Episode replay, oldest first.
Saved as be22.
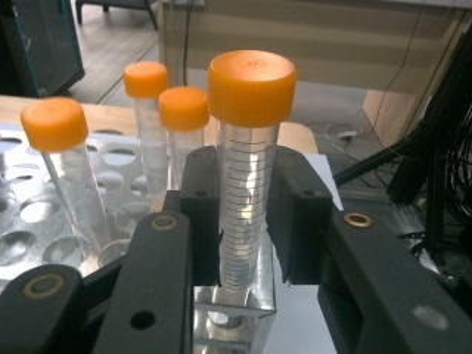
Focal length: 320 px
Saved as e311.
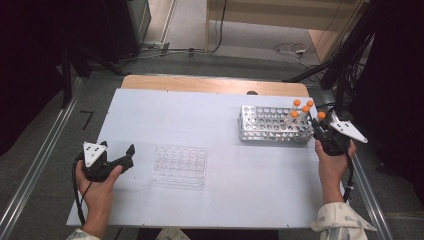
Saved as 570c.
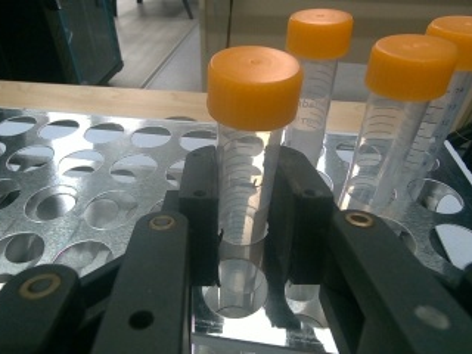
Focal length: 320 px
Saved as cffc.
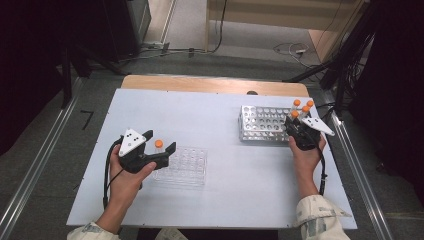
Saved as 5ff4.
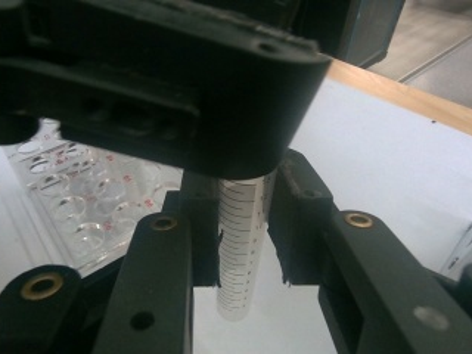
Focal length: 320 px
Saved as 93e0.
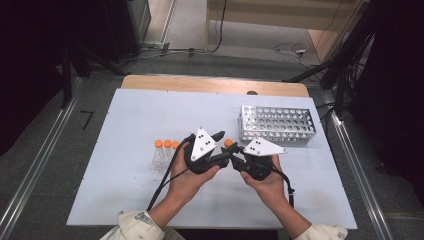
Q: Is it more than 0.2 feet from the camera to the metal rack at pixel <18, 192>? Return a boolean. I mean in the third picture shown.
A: True
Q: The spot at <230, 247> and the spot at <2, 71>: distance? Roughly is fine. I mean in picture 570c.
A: Approximately 5 feet.
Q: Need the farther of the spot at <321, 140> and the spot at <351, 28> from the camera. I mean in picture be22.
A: Probably the spot at <321, 140>.
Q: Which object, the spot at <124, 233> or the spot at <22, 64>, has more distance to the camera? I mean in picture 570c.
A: The spot at <22, 64> is farther.
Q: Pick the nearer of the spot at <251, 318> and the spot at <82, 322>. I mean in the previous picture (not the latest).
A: The spot at <82, 322> is the nearer one.
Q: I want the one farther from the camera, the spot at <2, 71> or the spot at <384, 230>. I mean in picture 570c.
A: The more distant is the spot at <2, 71>.
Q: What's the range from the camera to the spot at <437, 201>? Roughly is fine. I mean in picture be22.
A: About 4 feet from the camera.
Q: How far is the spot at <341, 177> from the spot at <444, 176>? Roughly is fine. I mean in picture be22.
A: Roughly 1 foot.
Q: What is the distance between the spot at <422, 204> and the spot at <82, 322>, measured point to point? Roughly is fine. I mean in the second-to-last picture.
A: approx 1 foot
